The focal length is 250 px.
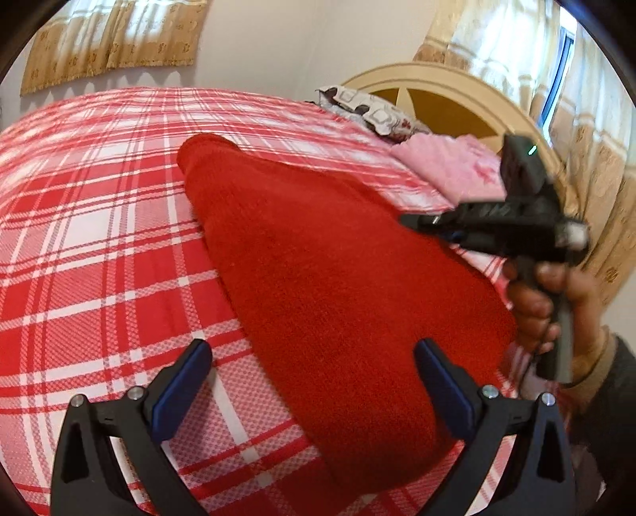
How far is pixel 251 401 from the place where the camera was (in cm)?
10.8

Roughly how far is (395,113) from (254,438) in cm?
109.4

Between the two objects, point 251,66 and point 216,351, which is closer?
point 216,351

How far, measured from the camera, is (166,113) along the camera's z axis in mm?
381

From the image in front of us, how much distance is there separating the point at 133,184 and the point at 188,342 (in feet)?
0.603

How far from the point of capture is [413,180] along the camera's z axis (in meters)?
0.516

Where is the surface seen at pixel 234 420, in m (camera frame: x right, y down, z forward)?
(-0.037, 0.073, 0.097)

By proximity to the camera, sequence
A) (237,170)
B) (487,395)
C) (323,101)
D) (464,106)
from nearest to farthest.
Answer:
(487,395) → (237,170) → (464,106) → (323,101)

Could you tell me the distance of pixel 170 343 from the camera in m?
0.112

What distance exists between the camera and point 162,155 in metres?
0.237

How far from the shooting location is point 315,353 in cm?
11.1

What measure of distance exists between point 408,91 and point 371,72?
0.340m

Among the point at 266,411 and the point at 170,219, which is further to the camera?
the point at 170,219

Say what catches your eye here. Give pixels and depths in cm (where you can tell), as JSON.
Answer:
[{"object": "patterned pillow", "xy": [370, 111], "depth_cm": 83.5}, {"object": "red knitted garment", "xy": [338, 278]}, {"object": "folded pink cloth", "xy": [453, 166], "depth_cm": 55.5}, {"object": "headboard", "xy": [445, 87], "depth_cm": 78.8}]

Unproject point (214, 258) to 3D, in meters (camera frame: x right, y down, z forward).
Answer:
(-0.061, -0.007, 0.146)

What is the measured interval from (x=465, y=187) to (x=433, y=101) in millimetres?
745

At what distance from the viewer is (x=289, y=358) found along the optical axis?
11.3 centimetres

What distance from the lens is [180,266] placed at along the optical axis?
0.148 meters
